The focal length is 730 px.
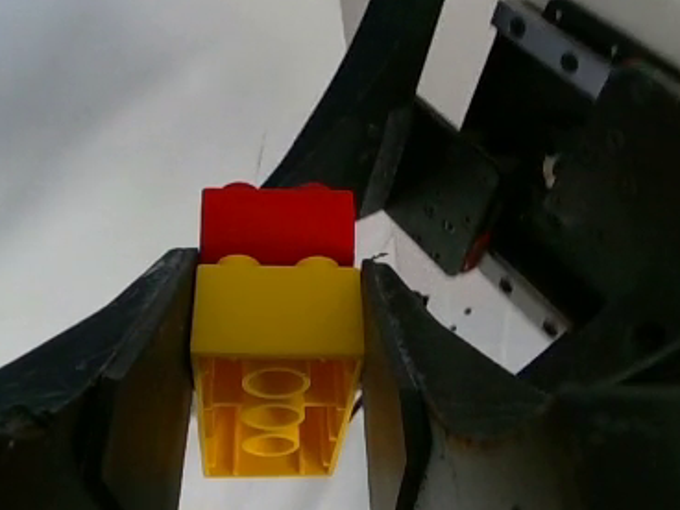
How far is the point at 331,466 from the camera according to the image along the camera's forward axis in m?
0.17

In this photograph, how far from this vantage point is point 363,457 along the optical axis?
0.99 m

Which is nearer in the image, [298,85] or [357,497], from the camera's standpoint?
[298,85]

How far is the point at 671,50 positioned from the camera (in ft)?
0.61

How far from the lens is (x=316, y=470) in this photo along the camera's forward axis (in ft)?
0.56

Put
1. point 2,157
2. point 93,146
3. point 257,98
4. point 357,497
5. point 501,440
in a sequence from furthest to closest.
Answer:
point 357,497, point 257,98, point 93,146, point 2,157, point 501,440

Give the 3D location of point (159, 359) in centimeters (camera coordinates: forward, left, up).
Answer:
(11.0, 2.7, -1.6)

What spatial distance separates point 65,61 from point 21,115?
47mm

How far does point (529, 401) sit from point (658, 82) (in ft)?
0.42

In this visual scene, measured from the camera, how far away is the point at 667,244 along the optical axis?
177mm

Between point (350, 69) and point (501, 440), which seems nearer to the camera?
point (501, 440)

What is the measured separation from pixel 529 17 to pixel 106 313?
0.15 m

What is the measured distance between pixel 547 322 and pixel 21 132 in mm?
299

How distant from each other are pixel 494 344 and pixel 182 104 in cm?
63.9

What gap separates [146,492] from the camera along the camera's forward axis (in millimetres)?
104

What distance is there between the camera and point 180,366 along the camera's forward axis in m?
0.13

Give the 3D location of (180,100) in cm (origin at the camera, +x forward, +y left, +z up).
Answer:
(52.3, 11.8, 11.3)

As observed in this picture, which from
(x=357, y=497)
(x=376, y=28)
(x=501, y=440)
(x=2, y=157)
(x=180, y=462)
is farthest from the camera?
(x=357, y=497)

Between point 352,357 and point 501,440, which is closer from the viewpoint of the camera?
point 501,440

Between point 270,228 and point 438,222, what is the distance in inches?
4.39

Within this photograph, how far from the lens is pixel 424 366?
0.09m

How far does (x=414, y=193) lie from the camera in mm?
255

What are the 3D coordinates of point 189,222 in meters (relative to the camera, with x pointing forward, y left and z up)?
(0.554, 0.116, 0.025)
